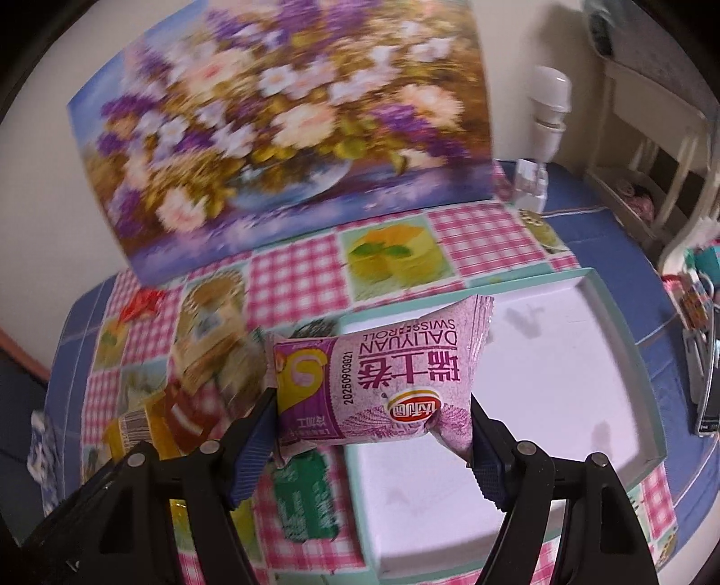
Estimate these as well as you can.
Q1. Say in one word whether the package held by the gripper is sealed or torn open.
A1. Sealed

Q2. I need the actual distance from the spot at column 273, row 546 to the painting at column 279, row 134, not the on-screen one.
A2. 42.9 cm

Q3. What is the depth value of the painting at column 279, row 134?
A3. 26.6 cm

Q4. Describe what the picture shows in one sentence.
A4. A two-fingered black gripper holds a pink packaged Swiss roll above a table with a checked cloth, a white tray with a green rim and several other packets, with a flower painting behind.

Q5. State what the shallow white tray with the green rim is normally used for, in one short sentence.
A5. It is used for holding or carrying items.

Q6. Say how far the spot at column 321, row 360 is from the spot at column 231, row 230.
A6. 32.3 cm

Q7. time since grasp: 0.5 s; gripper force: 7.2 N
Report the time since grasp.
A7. 0.5 s

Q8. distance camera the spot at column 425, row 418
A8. 8.3 cm

